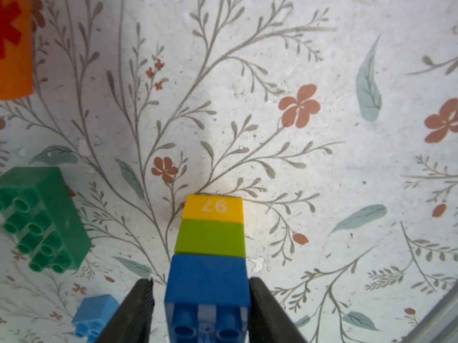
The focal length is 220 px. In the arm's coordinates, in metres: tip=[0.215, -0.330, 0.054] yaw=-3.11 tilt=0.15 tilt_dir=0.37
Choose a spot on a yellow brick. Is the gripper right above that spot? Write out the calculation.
Yellow brick: pixel (203, 207)
Where the gripper would land: (205, 290)
Offset right in the image ≈ -0.005 m
Offset up in the image ≈ 0.016 m
Image right, in the arm's axes = (cos(yaw), sin(yaw)) = (cos(-3.11), sin(-3.11)) = (-1.000, -0.032)
Image up, in the arm's axes = (-sin(yaw), cos(yaw)) = (0.032, -1.000)
Move = offset right * image right + offset up * image up = -0.005 * (-1.000, -0.032) + 0.016 * (0.032, -1.000) = (0.006, -0.016) m
Goal = tip + move = (0.215, -0.330) + (0.006, -0.016) = (0.221, -0.346) m
Length of the move = sqrt(0.006^2 + (-0.016)^2) = 0.017 m
Lined up (within 0.02 m)? 0.017 < 0.02, so yes
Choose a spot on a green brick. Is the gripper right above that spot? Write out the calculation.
Green brick: pixel (30, 197)
Where the gripper would land: (205, 290)
Offset right in the image ≈ -0.092 m
Offset up in the image ≈ 0.020 m
Image right, in the arm's axes = (cos(yaw), sin(yaw)) = (cos(-3.11), sin(-3.11)) = (-1.000, -0.032)
Image up, in the arm's axes = (-sin(yaw), cos(yaw)) = (0.032, -1.000)
Move = offset right * image right + offset up * image up = -0.092 * (-1.000, -0.032) + 0.020 * (0.032, -1.000) = (0.093, -0.017) m
Goal = tip + move = (0.215, -0.330) + (0.093, -0.017) = (0.308, -0.347) m
Length of the move = sqrt(0.093^2 + (-0.017)^2) = 0.095 m
Lined up (within 0.02 m)? 0.095 >= 0.02, so no
